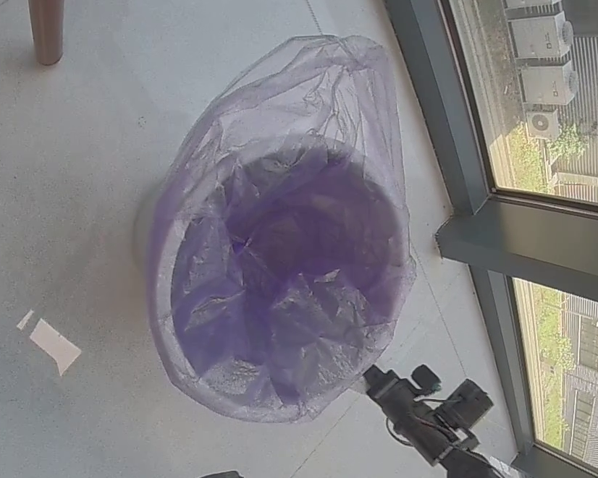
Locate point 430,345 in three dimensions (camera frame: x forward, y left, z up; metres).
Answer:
(0.782, -0.289, -0.237)

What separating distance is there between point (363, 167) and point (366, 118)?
1.44 inches

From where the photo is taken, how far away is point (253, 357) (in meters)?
0.282

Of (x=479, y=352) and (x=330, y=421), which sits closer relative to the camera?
(x=330, y=421)

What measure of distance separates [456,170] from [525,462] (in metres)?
1.568

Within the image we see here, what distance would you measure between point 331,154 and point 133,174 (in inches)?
9.99

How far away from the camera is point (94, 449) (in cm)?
43.4

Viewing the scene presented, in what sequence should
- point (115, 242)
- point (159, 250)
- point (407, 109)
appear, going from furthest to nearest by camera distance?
point (407, 109), point (115, 242), point (159, 250)

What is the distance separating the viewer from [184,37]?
0.416 meters

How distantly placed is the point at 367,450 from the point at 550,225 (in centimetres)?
60.9

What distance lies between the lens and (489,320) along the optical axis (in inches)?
35.04

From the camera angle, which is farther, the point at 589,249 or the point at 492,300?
the point at 492,300

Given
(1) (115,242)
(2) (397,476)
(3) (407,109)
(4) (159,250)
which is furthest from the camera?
(2) (397,476)

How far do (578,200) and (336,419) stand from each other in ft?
2.035

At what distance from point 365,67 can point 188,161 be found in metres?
0.133

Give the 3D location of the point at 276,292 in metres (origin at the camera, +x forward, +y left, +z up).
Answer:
(0.341, 0.021, -0.047)

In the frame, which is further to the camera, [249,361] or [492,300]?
[492,300]

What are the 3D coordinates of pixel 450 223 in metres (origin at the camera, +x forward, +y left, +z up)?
(0.717, -0.300, 0.038)

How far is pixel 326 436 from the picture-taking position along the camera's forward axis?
662mm

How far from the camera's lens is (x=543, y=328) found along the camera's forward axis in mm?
859

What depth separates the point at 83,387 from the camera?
42.4 centimetres

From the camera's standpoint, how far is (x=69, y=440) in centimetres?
41.6

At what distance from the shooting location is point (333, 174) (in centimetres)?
29.7
